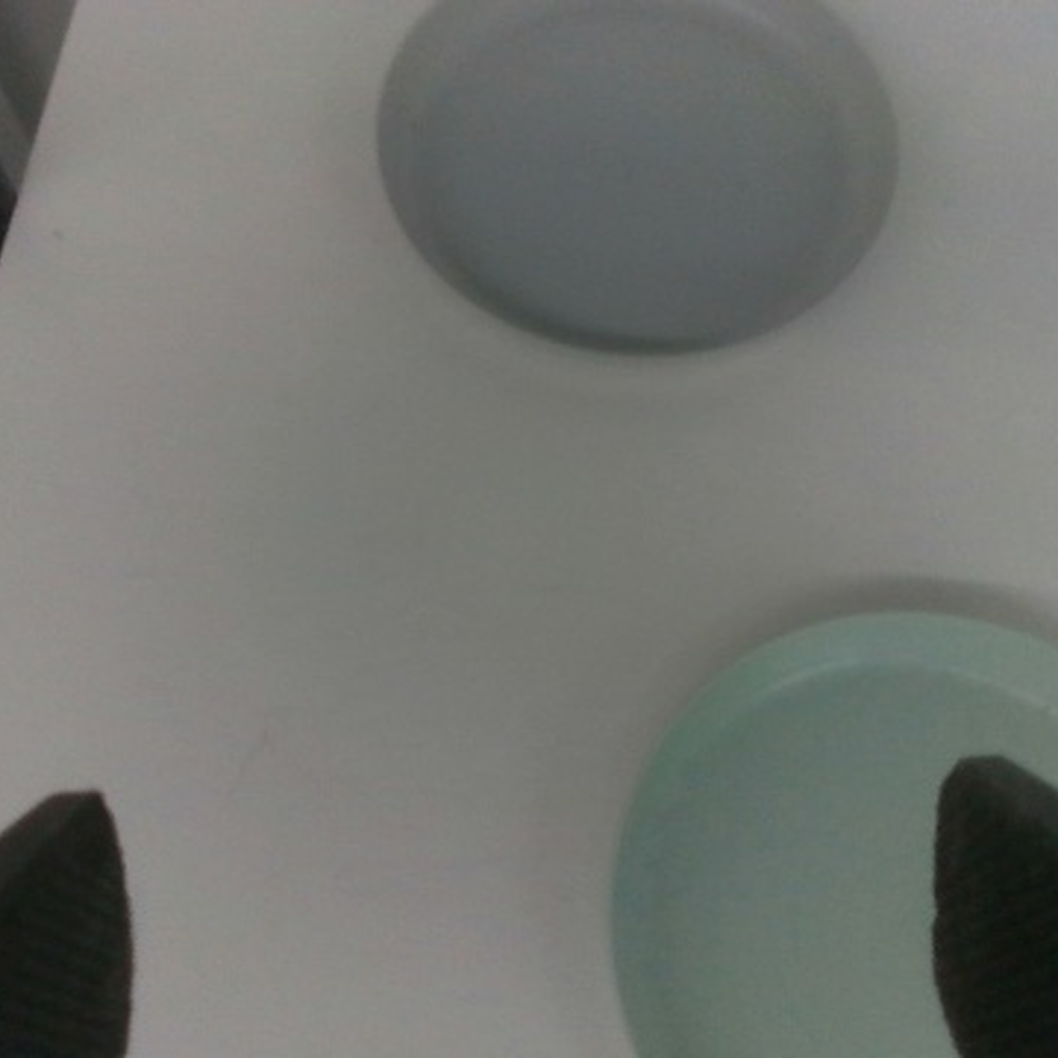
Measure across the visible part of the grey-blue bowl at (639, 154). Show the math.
Actual span ≈ 19.0 cm
Opposite edges: (386, 176), (894, 176)
Apparent span = 894 − 386 = 508 px
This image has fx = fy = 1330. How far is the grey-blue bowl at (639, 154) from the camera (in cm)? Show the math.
Depth = focal length × actual span / apparent span = 1330 × 19.0 / 508 = 49.7 cm
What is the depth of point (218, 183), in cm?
49.9
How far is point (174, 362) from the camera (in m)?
0.47
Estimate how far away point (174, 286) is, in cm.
48.0
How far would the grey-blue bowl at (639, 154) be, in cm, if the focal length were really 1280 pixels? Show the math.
Depth = focal length × actual span / apparent span = 1280 × 19.0 / 508 = 47.9 cm
